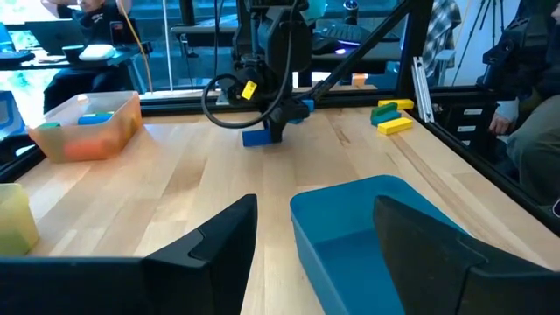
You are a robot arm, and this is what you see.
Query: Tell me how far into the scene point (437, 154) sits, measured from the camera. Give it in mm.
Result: ~474 mm
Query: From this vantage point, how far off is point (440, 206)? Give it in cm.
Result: ~36 cm
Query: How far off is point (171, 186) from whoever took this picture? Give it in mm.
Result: ~411 mm
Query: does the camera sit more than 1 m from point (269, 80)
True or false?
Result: false
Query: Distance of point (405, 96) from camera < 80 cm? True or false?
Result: true
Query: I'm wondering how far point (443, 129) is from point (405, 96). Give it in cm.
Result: ~14 cm
